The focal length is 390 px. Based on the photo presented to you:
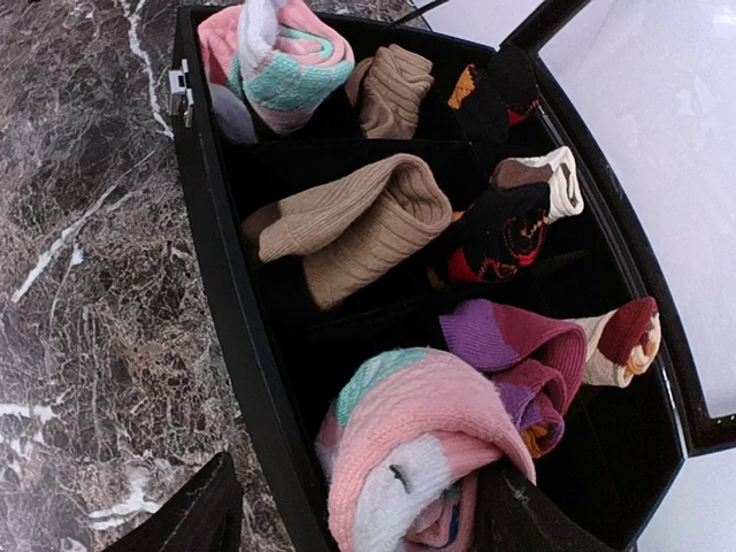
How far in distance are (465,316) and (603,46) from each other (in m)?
0.244

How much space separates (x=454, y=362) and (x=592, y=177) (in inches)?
8.25

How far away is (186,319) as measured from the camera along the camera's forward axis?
180 mm

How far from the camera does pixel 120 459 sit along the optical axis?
142mm

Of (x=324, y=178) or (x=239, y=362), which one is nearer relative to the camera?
(x=239, y=362)

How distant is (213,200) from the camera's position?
127mm

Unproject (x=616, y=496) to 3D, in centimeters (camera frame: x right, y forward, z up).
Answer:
(15.6, 17.6, -13.2)

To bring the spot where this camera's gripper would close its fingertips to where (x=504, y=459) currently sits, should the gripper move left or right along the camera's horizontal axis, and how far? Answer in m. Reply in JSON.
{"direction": "right", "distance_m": 0.034}

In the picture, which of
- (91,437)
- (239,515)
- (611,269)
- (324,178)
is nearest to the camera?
(239,515)

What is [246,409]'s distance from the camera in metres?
0.161

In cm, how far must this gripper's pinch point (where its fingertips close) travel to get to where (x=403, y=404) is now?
2.3

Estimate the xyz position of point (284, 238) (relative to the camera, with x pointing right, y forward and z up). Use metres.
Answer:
(-0.025, 0.133, 0.013)

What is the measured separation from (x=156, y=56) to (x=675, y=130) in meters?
0.372

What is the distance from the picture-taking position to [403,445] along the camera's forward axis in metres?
0.085

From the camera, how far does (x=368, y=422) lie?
3.67 inches

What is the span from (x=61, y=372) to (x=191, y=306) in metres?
0.074

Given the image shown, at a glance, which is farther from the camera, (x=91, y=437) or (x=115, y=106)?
(x=115, y=106)

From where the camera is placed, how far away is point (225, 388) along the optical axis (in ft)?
0.576

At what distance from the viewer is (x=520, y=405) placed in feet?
0.458

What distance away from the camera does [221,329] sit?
0.550 ft

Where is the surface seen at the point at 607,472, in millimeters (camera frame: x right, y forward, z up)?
(147, 180, -115)

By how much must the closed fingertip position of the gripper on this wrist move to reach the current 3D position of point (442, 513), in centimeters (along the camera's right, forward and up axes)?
(2.1, -0.9, -0.7)

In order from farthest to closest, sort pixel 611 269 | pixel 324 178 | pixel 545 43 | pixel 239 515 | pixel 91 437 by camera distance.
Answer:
pixel 545 43 → pixel 611 269 → pixel 324 178 → pixel 91 437 → pixel 239 515

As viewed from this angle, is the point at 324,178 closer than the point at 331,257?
No

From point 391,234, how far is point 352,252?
1.9 centimetres

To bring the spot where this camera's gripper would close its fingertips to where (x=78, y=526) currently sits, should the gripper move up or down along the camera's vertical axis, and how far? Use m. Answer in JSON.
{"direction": "down", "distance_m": 0.059}

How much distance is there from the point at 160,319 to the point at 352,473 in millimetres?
132
